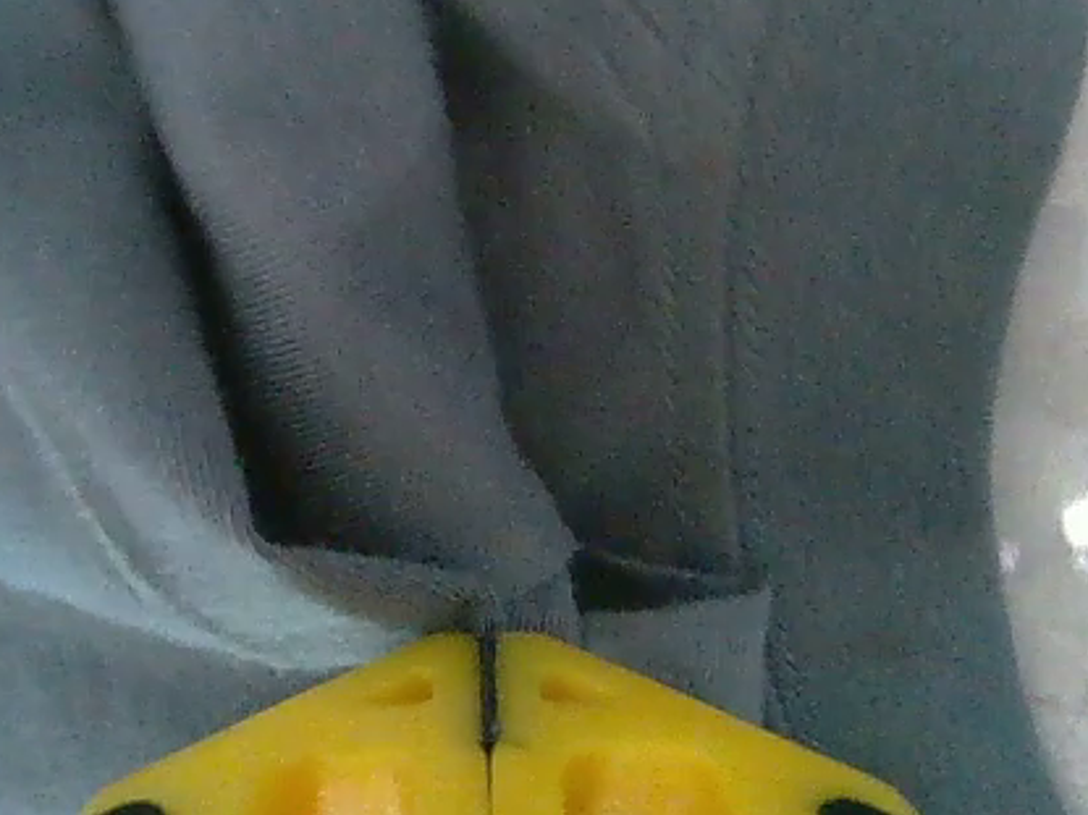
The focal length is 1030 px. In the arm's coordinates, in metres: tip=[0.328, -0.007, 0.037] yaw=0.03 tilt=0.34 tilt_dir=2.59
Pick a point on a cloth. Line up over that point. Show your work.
Cloth: pixel (300, 197)
Spot straight below the gripper: (515, 636)
Offset right in the picture ≈ -0.022 m
Offset up in the picture ≈ 0.042 m
Picture right, in the arm's axes = (cos(yaw), sin(yaw)) = (cos(0.03), sin(0.03)) = (1.000, 0.030)
Picture up, in the arm's axes = (-sin(yaw), cos(yaw)) = (-0.030, 1.000)
Move = offset right × picture right + offset up × picture up = -0.022 × (1.000, 0.030) + 0.042 × (-0.030, 1.000) = (-0.023, 0.041) m
New position = tip + move = (0.328, -0.007) + (-0.023, 0.041) = (0.305, 0.034) m
Length of the move = √((-0.023)² + 0.041²) = 0.047 m
Already lined up (within 0.02 m)? 0.047 ≥ 0.02, so no
